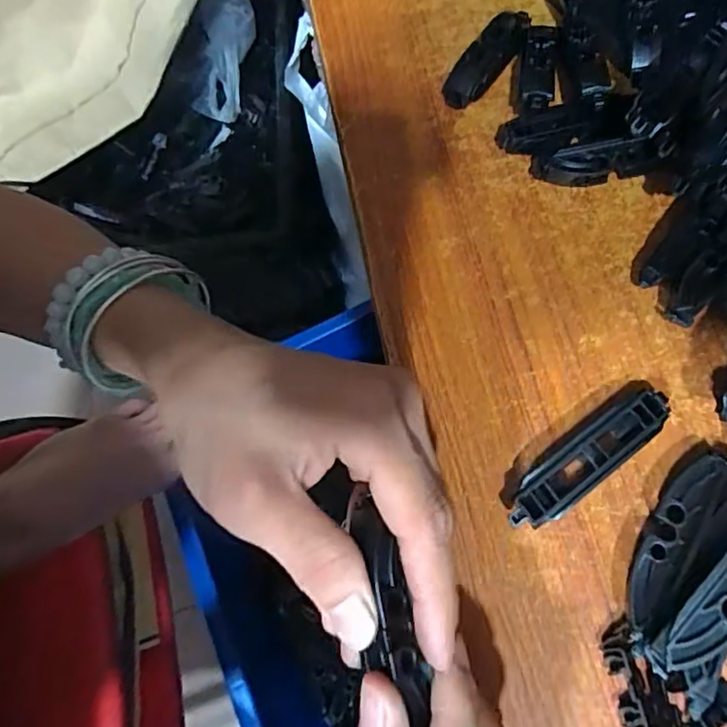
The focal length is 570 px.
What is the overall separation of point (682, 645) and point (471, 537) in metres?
0.084

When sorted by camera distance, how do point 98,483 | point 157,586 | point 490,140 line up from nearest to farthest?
point 490,140 → point 98,483 → point 157,586

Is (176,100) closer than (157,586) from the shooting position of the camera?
No

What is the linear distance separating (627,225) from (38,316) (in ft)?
0.966

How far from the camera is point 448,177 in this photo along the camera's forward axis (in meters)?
0.298

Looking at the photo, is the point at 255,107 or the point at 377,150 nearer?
the point at 377,150

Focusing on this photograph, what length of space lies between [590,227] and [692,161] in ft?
0.187

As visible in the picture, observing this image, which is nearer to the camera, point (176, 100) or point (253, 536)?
point (253, 536)

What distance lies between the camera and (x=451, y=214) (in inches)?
11.40

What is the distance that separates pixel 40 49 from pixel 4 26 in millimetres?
40

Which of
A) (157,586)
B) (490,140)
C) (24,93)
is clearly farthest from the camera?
(24,93)

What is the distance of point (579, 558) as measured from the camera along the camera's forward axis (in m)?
0.233

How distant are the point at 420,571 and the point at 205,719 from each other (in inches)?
30.29

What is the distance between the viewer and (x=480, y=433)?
0.254m

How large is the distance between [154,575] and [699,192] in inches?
21.87

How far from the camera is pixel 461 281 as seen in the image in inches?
10.94

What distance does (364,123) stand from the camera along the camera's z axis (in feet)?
1.053

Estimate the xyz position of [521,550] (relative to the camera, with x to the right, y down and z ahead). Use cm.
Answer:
(6.7, 7.5, 23.8)

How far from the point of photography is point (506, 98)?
0.306 meters

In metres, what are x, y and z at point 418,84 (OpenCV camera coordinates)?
(0.033, -0.166, 0.318)

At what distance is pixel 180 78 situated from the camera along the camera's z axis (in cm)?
76.0

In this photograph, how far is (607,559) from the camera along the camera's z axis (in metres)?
0.230

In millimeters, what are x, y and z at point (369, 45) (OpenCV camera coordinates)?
(5, -197, 333)
